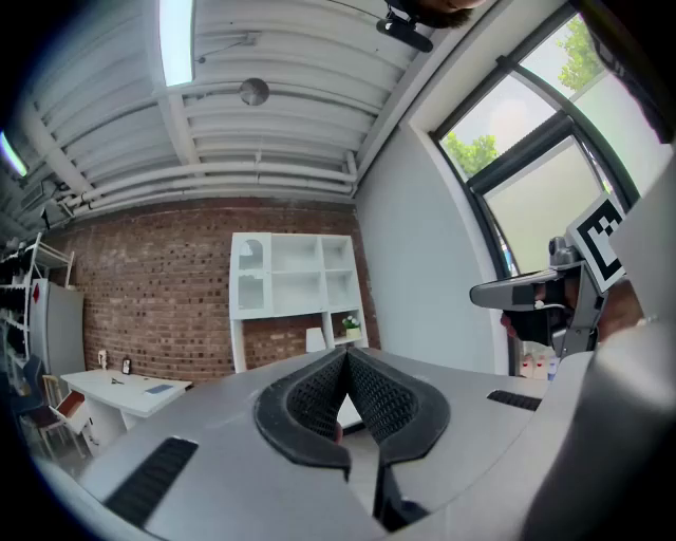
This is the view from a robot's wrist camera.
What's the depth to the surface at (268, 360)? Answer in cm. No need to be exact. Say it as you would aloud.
one hundred twenty centimetres
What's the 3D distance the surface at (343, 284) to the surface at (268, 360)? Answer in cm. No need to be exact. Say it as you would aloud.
ninety-nine centimetres
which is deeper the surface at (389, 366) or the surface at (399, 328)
the surface at (399, 328)
